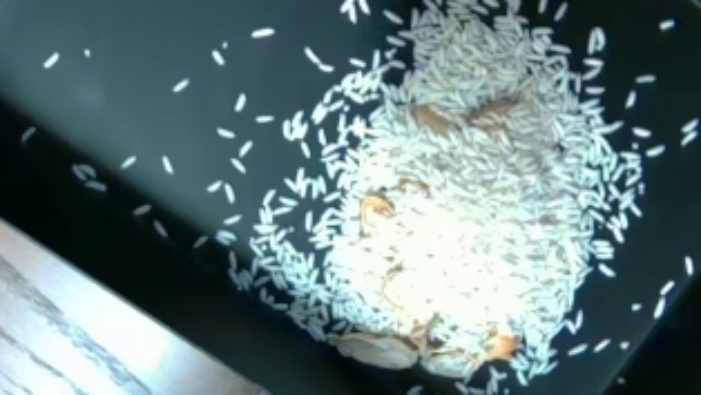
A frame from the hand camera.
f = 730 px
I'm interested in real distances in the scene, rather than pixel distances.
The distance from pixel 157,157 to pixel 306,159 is 51 mm.
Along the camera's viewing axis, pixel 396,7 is 237 mm out.
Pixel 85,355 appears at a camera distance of 258 mm.
